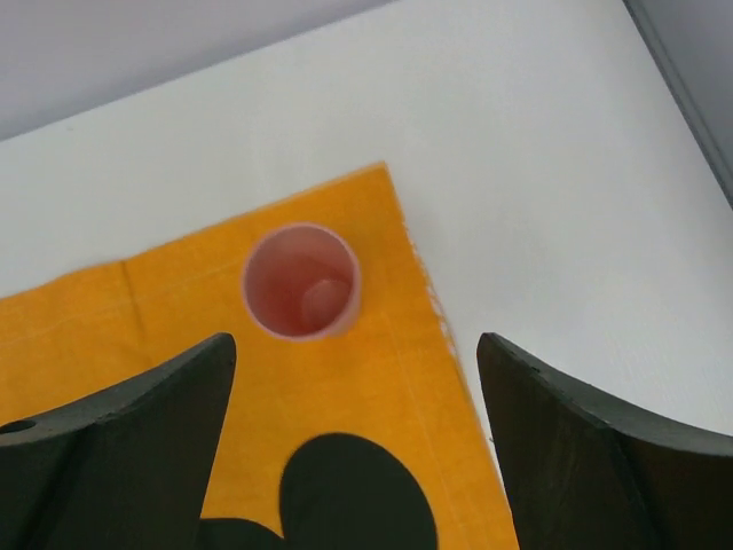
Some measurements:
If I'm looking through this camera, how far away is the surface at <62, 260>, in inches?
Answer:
19.1in.
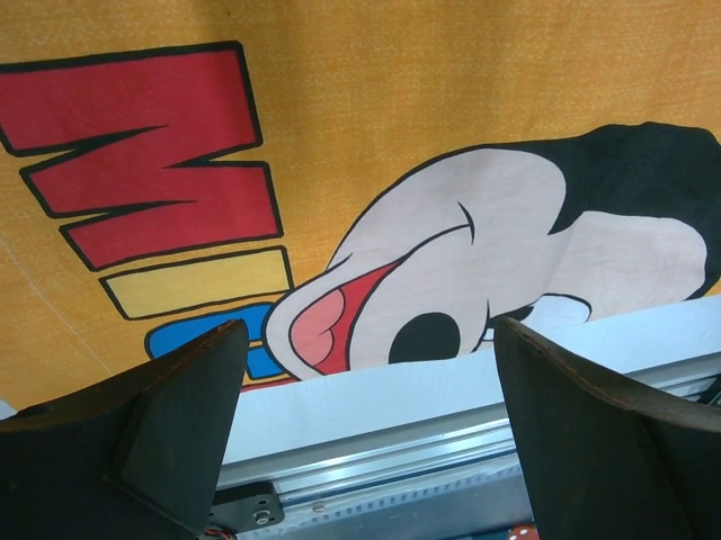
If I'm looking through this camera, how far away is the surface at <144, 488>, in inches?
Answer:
3.3in.
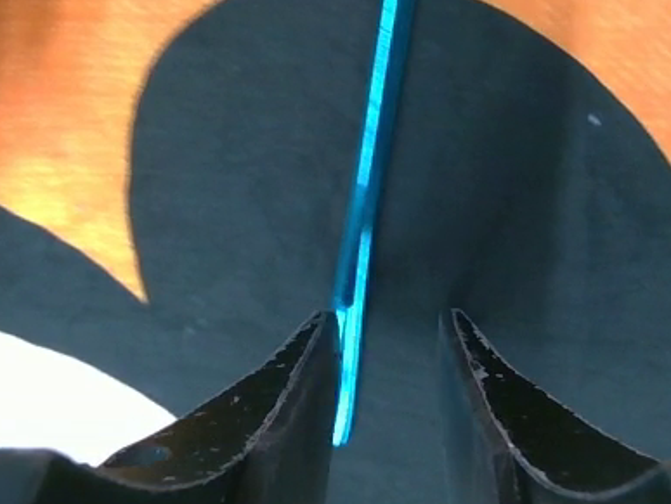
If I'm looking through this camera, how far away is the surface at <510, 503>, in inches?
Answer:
2.5in.
